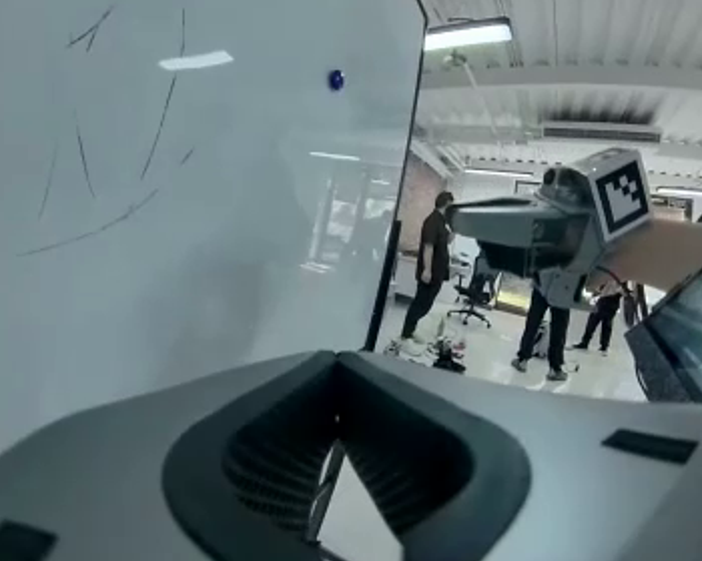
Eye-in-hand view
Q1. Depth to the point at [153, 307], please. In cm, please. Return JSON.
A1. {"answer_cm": 26.4}

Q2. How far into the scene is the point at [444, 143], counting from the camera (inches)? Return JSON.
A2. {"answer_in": 164.4}

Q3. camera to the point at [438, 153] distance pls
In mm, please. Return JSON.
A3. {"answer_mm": 4619}

